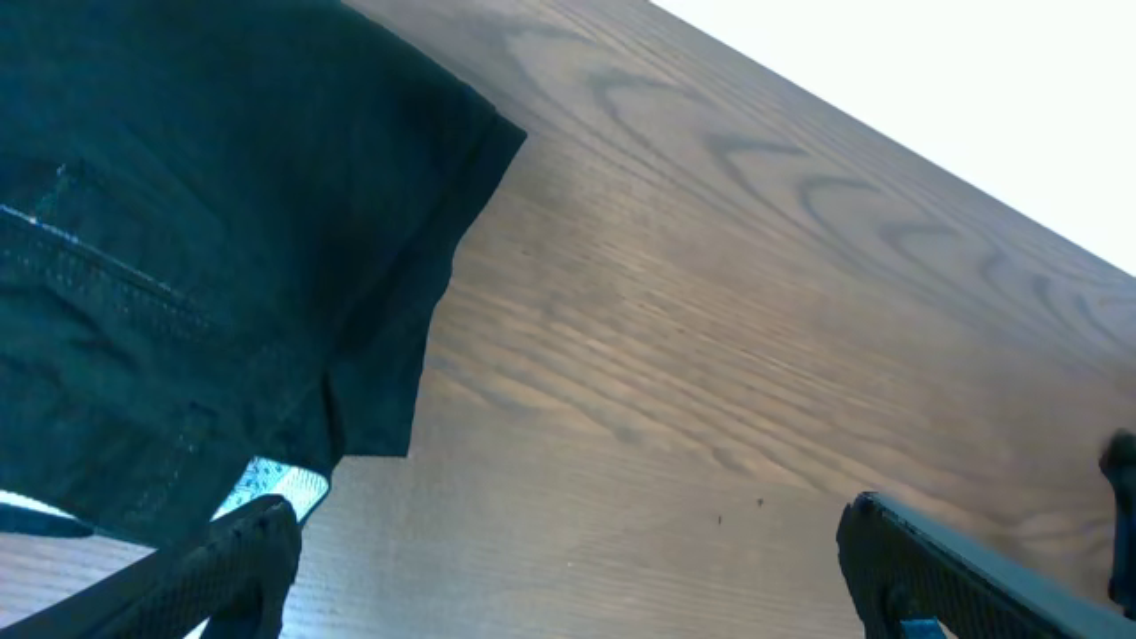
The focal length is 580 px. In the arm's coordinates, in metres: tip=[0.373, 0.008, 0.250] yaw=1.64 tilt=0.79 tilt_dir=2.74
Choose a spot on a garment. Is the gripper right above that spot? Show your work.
Garment: pixel (196, 231)
Spot straight below the gripper: (380, 473)
Gap right in the picture: about -0.093 m
Gap up in the picture: about 0.103 m
Picture right, in the arm's axes = (cos(yaw), sin(yaw)) = (cos(1.64), sin(1.64)) = (-0.069, 0.998)
Picture up, in the arm's axes = (-sin(yaw), cos(yaw)) = (-0.998, -0.069)
Move = gap right * picture right + gap up * picture up = -0.093 * (-0.069, 0.998) + 0.103 * (-0.998, -0.069) = (-0.096, -0.100) m
New position = tip + move = (0.373, 0.008) + (-0.096, -0.100) = (0.277, -0.092) m
Distance to move = sqrt((-0.096)^2 + (-0.100)^2) = 0.139 m
Lined up (within 0.02 m)? 0.139 >= 0.02, so no
